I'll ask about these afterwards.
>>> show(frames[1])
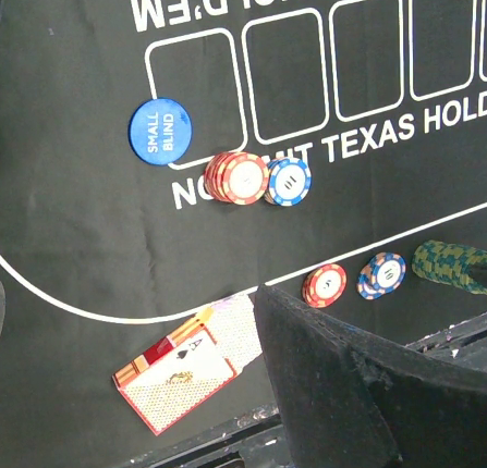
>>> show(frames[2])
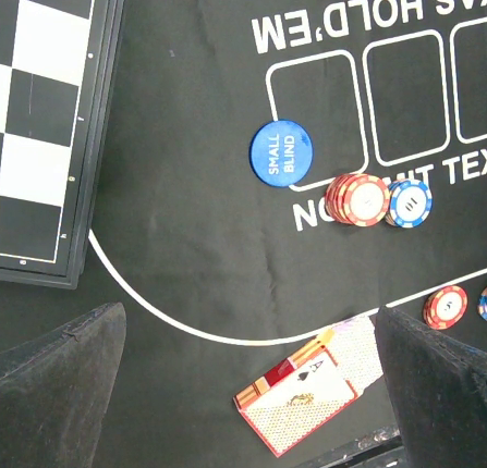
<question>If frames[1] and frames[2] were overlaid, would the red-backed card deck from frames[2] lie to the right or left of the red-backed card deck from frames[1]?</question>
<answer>right</answer>
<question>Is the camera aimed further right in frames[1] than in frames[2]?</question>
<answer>yes</answer>
